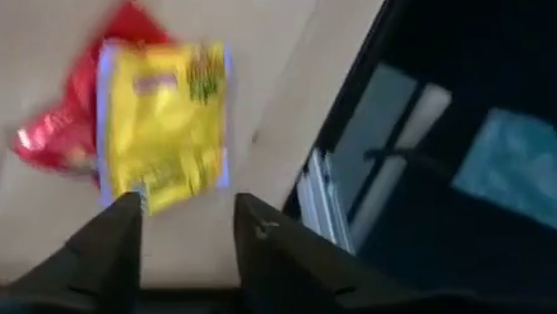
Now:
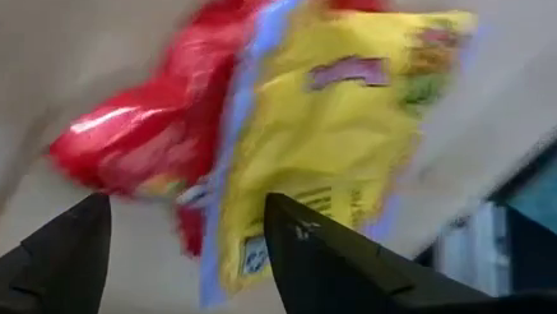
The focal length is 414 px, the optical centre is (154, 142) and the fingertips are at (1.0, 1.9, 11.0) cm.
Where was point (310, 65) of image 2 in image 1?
[134, 81]
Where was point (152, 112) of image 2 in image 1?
[63, 117]
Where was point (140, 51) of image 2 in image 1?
[50, 86]
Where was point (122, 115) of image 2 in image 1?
[48, 121]
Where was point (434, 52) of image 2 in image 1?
[195, 65]
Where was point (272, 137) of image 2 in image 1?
[125, 124]
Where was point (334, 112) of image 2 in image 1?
[157, 106]
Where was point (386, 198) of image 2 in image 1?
[222, 155]
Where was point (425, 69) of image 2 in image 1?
[194, 75]
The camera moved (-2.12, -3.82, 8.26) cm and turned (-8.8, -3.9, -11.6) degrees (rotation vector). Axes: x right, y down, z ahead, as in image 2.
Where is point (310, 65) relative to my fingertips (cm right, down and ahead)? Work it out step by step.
In image 1: (134, 81)
Lens distortion: small
Corrected for the turn = (134, 81) rotated by (8.8, 3.9, 11.6) degrees = (182, 14)
Shift in x = 182 - 310 = -128 px
Pixels from centre = 182 - 154 = 28 px
Depth = (focal length × move right - pixels from centre × move ahead) / shift = (414 × (-2.12) - 28 × 8.26) / (-128) = (-877.68 - 231.28) / (-128) = -1108.96 / (-128) = 8.7 cm
Right of the camera = (x - centre x) × depth / focal length = (310 - 154) × 8.7 / 414 = 3.3 cm
Down from the camera = (y - centre y) × depth / focal length = (65 - 142) × 8.7 / 414 = -1.6 cm
From the fingertips = (right, down, depth) - fingertips = (3.3, -1.6, 8.7) - (1.0, 1.9, 11.0) = (2.3, -3.5, -2.3) cm
Between the fingers? no
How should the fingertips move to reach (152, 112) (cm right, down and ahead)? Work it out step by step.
In image 1: (63, 117)
Lens distortion: small
Corrected for the turn = (63, 117) rotated by (8.8, 3.9, 11.6) degrees = (104, 38)
Shift in y = 38 - 112 = -74 px
Pixels from centre = 38 - 142 = -104 px
Depth = (focal length × move down - pixels from centre × move ahead) / shift = (414 × (-3.82) - (-104) × 8.26) / (-74) = (-1581.48 - (-859.04)) / (-74) = -722.44 / (-74) = 9.8 cm
Right of the camera = (x - centre x) × depth / focal length = (152 - 154) × 9.8 / 414 = 0.0 cm
Down from the camera = (y - centre y) × depth / focal length = (112 - 142) × 9.8 / 414 = -0.7 cm
From the fingertips = (right, down, depth) - fingertips = (0.0, -0.7, 9.8) - (1.0, 1.9, 11.0) = (-1.0, -2.6, -1.2) cm
Between the fingers? no
